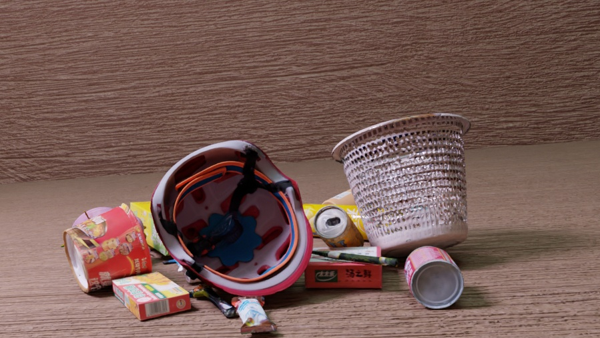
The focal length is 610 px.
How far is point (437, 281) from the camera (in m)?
0.789
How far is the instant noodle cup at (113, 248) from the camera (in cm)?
101.1
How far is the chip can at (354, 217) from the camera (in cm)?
122.5
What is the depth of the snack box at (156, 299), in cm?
91.7
